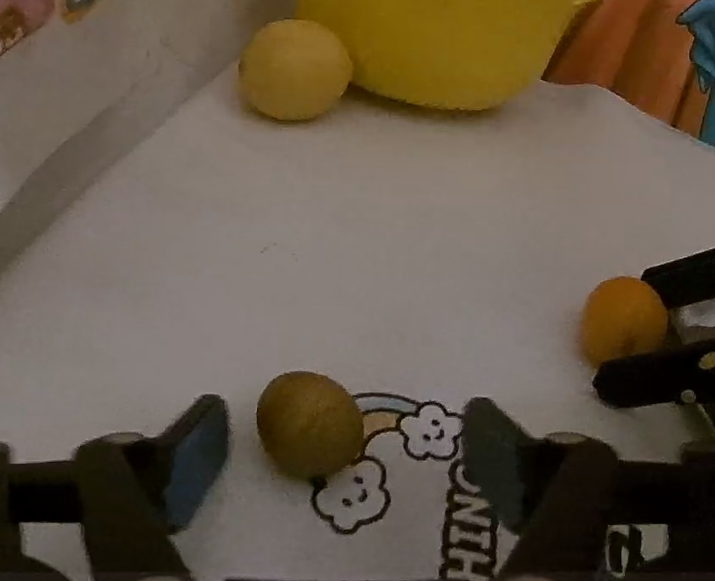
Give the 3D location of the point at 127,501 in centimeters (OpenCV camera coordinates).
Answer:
(-3.2, 3.0, 8.1)

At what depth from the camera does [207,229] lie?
9.55 inches

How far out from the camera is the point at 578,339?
9.26 inches

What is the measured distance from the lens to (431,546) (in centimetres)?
15.5

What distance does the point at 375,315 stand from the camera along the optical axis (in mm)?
225

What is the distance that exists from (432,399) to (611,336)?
70 millimetres

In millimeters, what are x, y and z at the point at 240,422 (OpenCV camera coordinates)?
(-33, 38, 175)

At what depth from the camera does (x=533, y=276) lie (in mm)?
266

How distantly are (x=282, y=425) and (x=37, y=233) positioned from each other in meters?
0.129

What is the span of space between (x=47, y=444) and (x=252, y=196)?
0.482ft

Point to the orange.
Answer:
[625,319]

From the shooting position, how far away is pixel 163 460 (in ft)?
0.347

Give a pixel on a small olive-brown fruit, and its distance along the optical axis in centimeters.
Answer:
[310, 425], 15.4 centimeters

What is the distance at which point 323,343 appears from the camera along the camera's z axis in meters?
0.209

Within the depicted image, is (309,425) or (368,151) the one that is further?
(368,151)

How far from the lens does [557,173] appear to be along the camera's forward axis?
13.91 inches

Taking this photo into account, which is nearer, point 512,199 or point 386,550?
point 386,550

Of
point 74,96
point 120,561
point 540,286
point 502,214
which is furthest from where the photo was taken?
point 502,214

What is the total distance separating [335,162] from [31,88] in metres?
0.163
